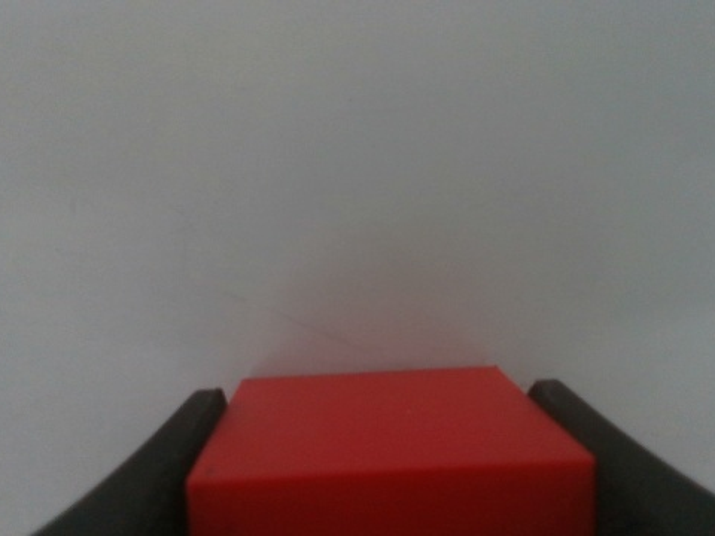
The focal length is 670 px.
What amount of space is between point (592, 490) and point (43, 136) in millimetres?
115

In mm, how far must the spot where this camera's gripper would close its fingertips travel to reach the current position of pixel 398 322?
24

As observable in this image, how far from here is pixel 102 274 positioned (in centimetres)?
13.3

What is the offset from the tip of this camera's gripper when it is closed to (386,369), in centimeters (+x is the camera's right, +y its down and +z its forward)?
(0.0, -0.9, 1.6)

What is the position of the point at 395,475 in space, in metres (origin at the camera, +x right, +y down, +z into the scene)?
(0.005, 0.026, 0.086)

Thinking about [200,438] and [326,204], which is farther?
[326,204]

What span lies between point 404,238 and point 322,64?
0.124 ft

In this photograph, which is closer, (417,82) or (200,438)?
(200,438)

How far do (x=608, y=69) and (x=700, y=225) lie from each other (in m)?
0.04

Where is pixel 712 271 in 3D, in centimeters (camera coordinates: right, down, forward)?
(7.2, 0.1, 13.5)

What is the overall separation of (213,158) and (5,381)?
59 mm

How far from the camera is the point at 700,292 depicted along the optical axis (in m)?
0.14

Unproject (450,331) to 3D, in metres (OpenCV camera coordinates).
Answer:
(0.019, 0.013, 0.134)

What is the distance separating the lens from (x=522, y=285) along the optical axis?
13.4 centimetres

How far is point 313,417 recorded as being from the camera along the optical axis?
107mm

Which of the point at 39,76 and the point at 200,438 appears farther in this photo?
the point at 39,76

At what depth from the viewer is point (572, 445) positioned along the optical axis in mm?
92

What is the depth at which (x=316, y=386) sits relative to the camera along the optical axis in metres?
0.13

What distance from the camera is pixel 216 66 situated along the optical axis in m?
0.13

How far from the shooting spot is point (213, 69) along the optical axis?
0.434ft

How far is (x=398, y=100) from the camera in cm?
13.3

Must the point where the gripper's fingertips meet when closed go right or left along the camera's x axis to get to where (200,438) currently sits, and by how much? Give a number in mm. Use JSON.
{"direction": "left", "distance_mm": 29}

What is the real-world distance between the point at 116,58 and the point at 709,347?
0.13m

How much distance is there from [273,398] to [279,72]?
0.206ft
